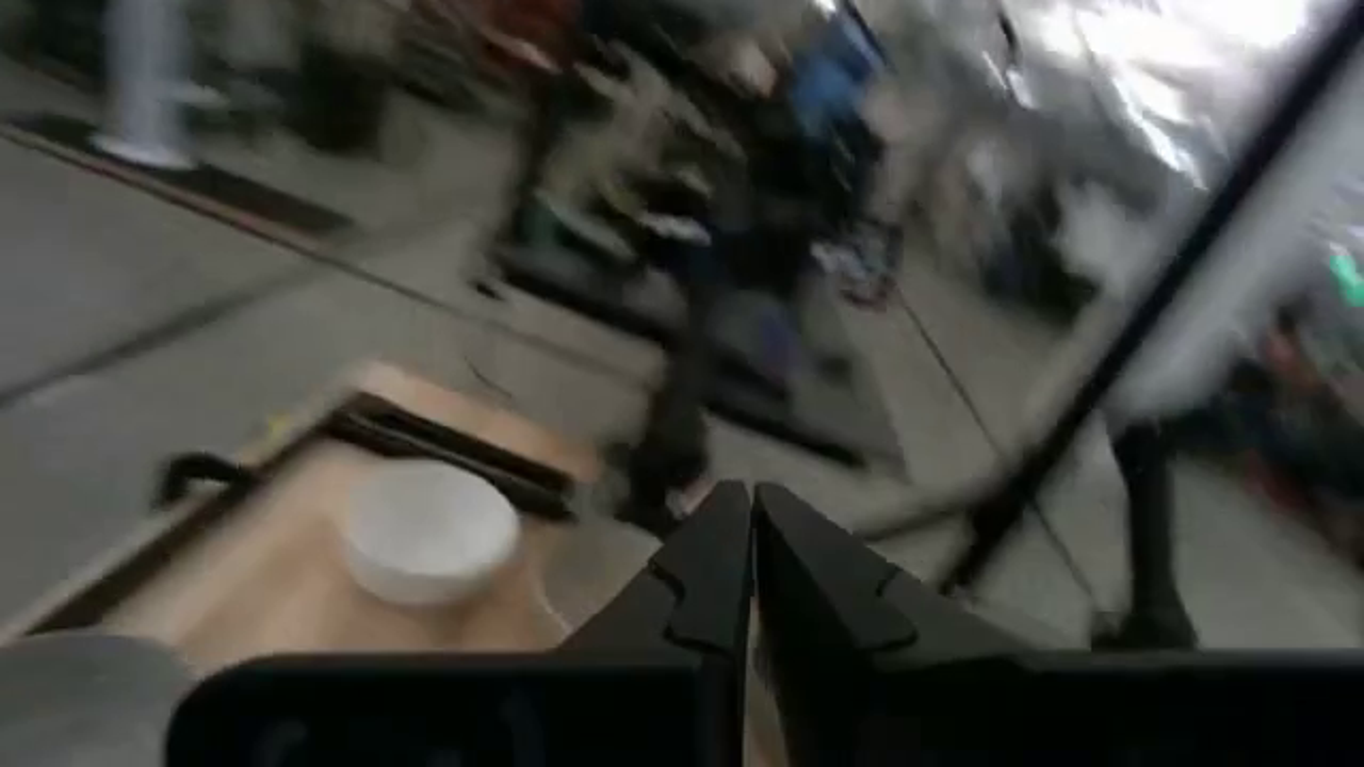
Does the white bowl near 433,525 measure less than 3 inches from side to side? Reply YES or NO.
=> NO
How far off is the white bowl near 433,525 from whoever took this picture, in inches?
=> 26.9
